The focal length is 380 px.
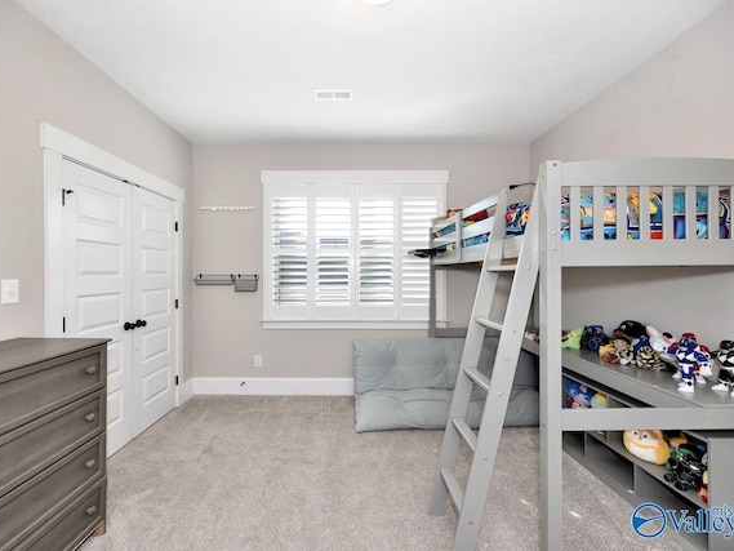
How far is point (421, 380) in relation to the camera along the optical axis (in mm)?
3397

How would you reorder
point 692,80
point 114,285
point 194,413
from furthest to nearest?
point 194,413
point 114,285
point 692,80

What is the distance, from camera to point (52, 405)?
1.41 meters

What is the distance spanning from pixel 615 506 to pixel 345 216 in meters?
2.92

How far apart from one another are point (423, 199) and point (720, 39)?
88.1 inches

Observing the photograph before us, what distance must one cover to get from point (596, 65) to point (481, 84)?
0.68 metres

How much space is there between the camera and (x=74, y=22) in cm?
191

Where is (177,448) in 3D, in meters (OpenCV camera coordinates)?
(-1.35, 1.22, 2.61)

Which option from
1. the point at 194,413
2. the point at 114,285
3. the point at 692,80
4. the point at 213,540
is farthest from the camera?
the point at 194,413

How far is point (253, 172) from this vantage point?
3.73m

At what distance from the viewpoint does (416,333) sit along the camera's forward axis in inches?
150

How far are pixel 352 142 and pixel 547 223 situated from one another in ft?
8.66

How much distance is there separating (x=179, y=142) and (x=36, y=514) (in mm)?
3006

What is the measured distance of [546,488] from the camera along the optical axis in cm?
145

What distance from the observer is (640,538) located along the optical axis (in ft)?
6.03

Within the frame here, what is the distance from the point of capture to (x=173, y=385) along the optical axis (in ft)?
11.0

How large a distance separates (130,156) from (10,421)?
6.69 ft

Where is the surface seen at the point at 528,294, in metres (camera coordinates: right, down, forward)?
(0.66, 0.08, 1.59)

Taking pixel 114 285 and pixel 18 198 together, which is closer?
pixel 18 198

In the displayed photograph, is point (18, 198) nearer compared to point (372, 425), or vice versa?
point (18, 198)

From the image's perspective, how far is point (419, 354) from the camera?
3460 millimetres

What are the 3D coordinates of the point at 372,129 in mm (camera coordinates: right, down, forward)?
(41, -1308, 3388)

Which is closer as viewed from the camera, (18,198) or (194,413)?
(18,198)
